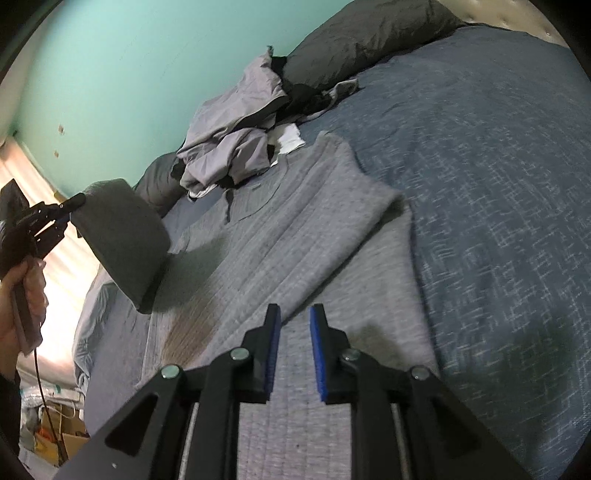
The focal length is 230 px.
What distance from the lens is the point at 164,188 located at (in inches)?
33.48

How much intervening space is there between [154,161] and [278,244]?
3.572 feet

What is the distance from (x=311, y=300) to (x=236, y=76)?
3.387 ft

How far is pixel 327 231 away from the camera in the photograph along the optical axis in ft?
0.710

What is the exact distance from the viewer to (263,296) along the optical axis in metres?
0.217

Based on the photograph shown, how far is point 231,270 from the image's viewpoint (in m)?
0.290

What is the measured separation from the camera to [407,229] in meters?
0.174

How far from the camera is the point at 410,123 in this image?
25.2 centimetres

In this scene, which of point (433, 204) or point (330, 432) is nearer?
point (330, 432)

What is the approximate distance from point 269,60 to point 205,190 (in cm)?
50.9

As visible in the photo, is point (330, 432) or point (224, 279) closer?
point (330, 432)

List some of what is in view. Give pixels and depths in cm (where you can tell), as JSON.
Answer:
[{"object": "grey knit sweater", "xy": [296, 229], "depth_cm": 25.3}, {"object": "blue bedspread", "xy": [499, 185]}]

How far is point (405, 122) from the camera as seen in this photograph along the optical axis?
25.9cm

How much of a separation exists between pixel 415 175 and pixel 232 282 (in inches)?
9.55

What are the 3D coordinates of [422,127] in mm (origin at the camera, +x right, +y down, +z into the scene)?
(167, -165, 231)

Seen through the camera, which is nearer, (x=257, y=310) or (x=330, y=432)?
(x=330, y=432)

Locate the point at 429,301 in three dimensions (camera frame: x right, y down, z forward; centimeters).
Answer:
(9.5, 3.3, 13.9)

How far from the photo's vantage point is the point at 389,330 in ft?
0.435
